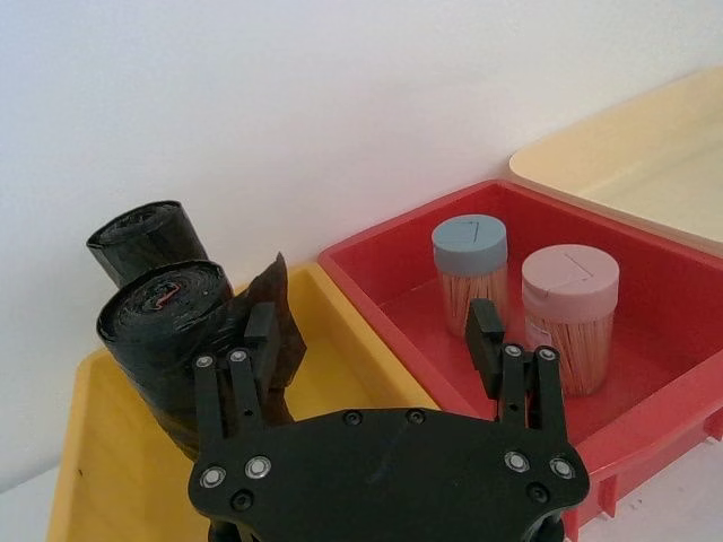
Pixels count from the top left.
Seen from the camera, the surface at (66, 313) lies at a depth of 11.7 inches.
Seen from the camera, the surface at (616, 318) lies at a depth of 12.5 inches.
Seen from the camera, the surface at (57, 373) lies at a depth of 12.2 inches.
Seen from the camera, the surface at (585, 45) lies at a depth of 16.2 inches.
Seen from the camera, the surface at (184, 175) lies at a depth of 11.7 inches.
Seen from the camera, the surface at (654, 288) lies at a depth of 10.9 inches.
